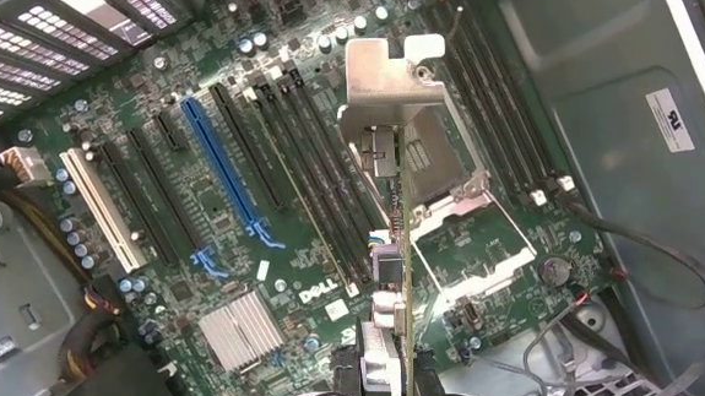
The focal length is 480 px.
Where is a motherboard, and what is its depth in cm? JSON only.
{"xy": [211, 188], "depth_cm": 31.9}
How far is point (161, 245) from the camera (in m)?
0.32
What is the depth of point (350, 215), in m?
0.32
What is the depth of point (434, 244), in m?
0.33
